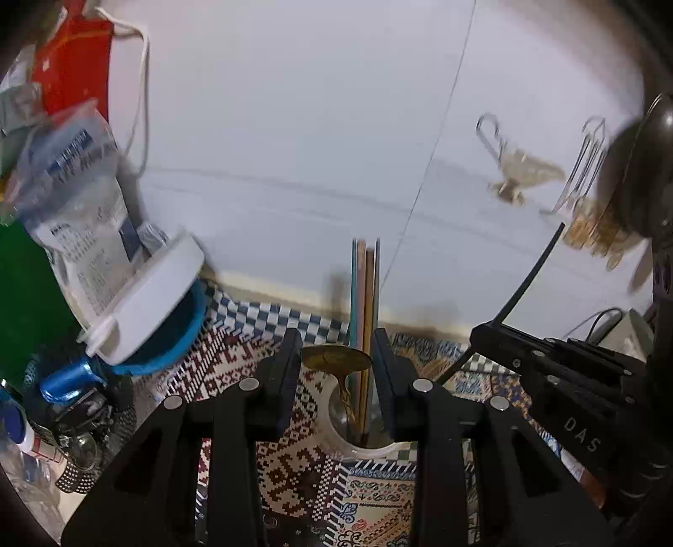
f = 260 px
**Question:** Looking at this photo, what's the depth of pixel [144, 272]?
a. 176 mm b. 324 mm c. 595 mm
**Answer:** a. 176 mm

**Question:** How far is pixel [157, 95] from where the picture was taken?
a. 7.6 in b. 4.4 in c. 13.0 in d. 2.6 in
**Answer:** a. 7.6 in

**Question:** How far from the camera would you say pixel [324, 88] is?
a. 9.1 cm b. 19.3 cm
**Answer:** b. 19.3 cm

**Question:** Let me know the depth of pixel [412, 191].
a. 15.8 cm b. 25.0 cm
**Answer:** b. 25.0 cm

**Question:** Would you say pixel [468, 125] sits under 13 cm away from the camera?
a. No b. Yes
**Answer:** a. No

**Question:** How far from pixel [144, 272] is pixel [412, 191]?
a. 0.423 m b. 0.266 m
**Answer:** b. 0.266 m

